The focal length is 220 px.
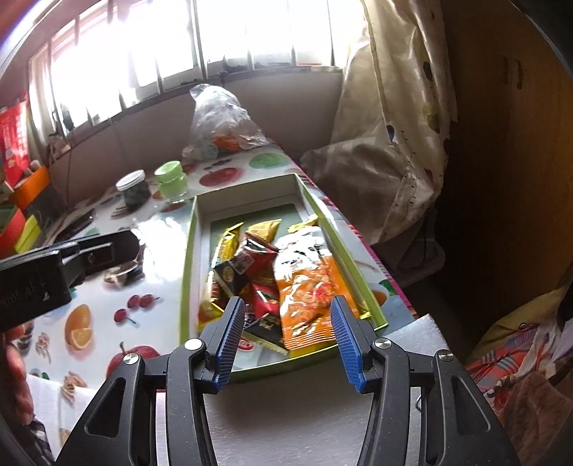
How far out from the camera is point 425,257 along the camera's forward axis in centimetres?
59.1

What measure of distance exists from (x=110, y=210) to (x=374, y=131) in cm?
75.6

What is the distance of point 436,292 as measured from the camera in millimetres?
740

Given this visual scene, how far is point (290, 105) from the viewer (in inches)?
23.66

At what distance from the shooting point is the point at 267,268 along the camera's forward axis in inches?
7.86

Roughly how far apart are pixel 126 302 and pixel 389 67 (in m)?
0.727

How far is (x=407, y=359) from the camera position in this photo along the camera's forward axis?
0.064 metres

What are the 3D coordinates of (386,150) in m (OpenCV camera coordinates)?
(0.274, -0.252, 0.514)

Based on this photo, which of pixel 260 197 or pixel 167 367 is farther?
pixel 260 197

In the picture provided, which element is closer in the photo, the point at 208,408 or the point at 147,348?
the point at 208,408

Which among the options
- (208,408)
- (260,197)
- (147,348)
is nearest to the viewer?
(208,408)

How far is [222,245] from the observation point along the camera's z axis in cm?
22.4

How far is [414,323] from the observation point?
0.149 metres

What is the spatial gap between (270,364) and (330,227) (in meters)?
0.140

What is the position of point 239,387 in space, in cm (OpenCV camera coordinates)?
(-3.5, 10.7, 13.8)

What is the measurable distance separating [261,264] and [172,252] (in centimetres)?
14.6

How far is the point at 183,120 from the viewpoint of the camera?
0.539 metres

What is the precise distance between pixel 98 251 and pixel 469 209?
0.843 m

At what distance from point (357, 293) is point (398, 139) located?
46.7 centimetres

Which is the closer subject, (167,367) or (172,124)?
(167,367)

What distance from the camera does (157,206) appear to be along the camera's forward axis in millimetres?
369

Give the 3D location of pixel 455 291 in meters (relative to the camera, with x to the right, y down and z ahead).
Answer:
(0.665, 0.186, 0.660)

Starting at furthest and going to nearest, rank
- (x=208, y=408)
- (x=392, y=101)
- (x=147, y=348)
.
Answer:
(x=392, y=101) → (x=147, y=348) → (x=208, y=408)
